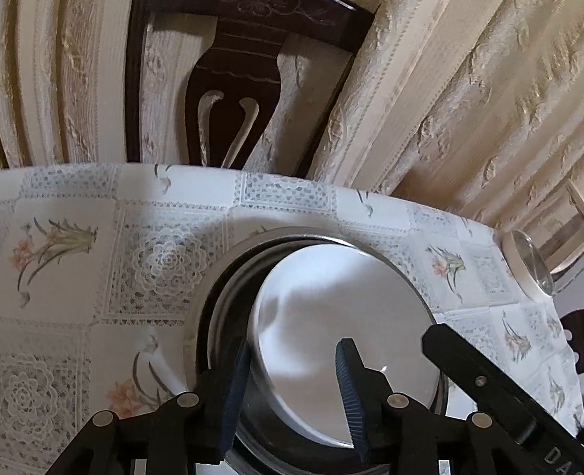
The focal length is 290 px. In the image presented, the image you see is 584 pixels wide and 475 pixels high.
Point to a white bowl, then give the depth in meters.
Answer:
(337,309), 0.166 meters

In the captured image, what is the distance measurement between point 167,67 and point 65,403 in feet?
1.702

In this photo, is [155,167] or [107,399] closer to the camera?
[107,399]

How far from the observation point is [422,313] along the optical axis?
17.0 cm

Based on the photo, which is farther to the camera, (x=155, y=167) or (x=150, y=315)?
(x=155, y=167)

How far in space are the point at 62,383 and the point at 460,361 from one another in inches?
8.66

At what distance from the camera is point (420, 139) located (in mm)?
531

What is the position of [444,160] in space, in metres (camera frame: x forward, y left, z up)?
(0.670, -0.395, 0.210)

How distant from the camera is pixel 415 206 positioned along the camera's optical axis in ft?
1.145

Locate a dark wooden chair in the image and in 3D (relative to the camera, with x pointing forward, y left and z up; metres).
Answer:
[238, 69], at (0.413, 0.086, 0.278)

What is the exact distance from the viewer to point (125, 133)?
0.459 m

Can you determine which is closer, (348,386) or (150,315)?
(348,386)

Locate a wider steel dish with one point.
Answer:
[214, 290]

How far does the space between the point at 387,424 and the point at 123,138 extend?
0.594 metres

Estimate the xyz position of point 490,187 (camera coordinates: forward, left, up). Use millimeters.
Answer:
(646, -533, 150)

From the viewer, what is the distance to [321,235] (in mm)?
189

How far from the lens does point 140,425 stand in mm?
62

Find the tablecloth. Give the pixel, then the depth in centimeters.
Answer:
[54, 328], 13.4 centimeters

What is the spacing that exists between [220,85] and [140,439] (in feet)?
1.613

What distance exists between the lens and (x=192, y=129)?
48.8 cm

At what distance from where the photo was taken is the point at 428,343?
5.07 inches
